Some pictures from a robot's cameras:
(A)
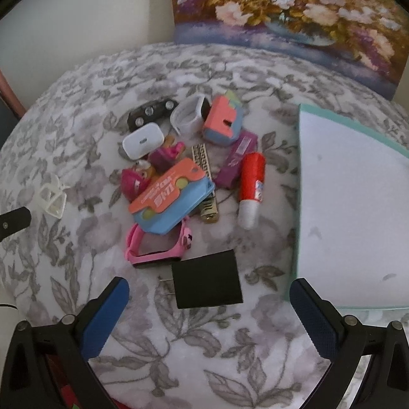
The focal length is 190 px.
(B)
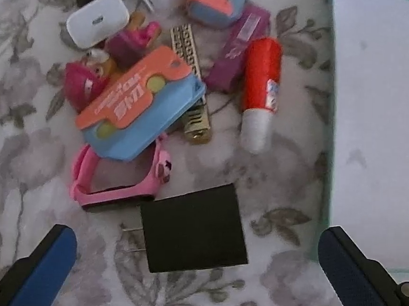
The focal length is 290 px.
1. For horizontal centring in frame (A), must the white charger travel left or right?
right
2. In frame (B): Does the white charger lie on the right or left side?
left
